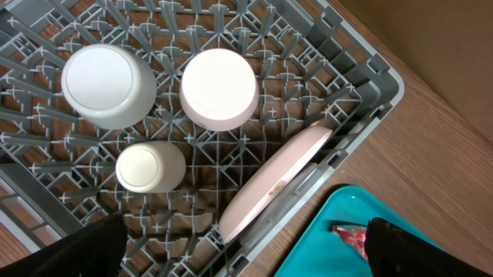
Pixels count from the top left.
How far is the white cup at (108,79) beyond where the jaws currently end, along the gripper axis (millimetres)?
244
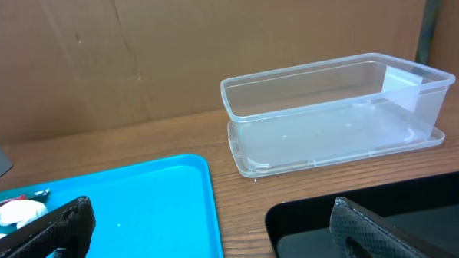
How far is the black tray at (417,203) beyond where the jaws currently end, along the gripper axis (millimetres)?
143
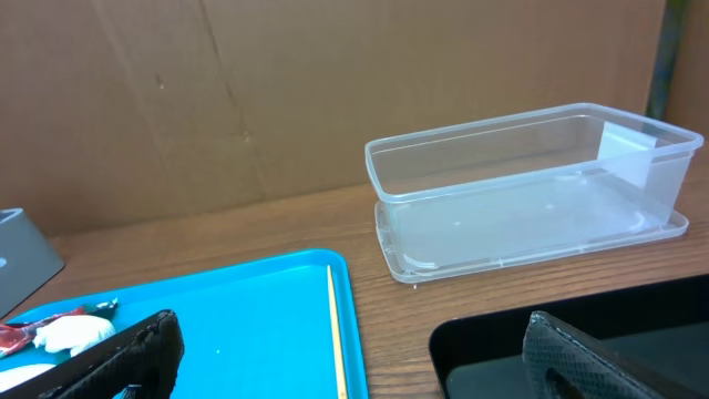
How far is the black tray at (648,319) beyond where the jaws currently end, along the gripper axis (millimetres)?
143
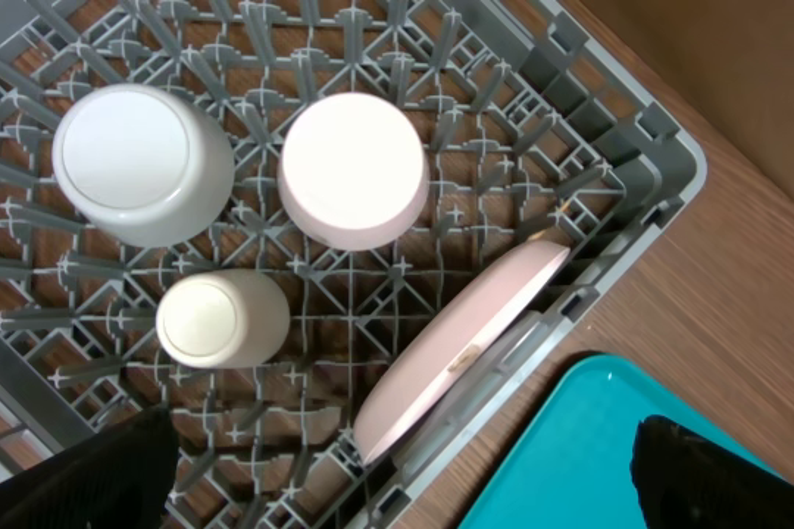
How far is the white cup at (143,152) beyond where the jaws currently end, along the gripper axis (millimetres)?
244
